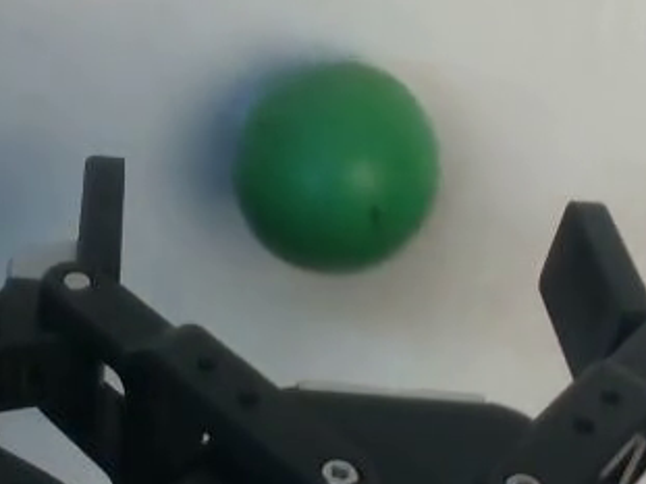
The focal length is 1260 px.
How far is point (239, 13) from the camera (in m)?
0.272
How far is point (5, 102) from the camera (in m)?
0.284
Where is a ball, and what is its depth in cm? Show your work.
Position in the image: (335, 163)
Endpoints: (335, 61), (335, 271)
Size in pixels = 271 - 61 = 210 px
True size ~ 4.3 cm
Depth = focal length * true size / size in pixels = 1260 * 4.3 / 210 = 25.8 cm
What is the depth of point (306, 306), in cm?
31.5
